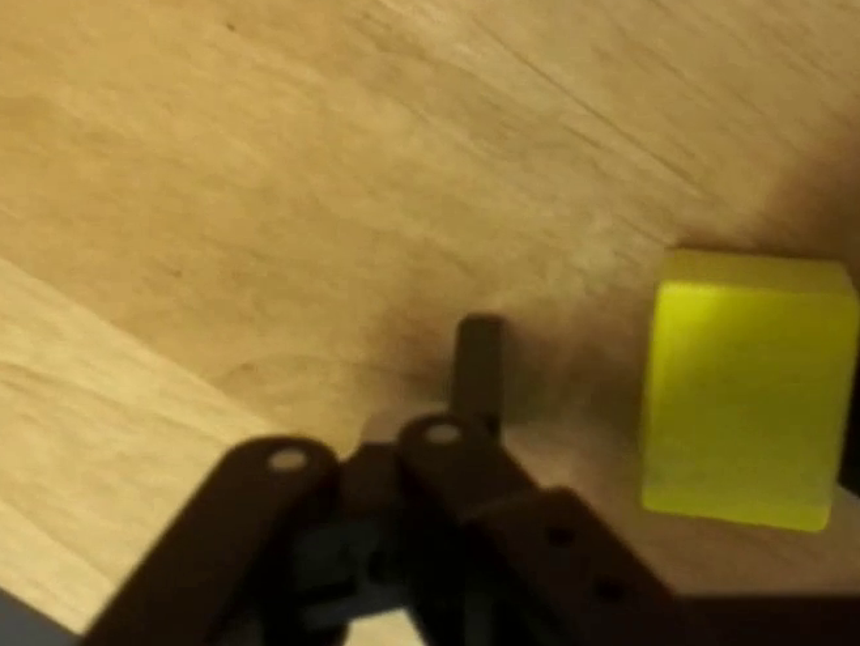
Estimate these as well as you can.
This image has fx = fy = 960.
Set the gripper width for the yellow block at (752, 399): how wide is it?
=> 0.029 m
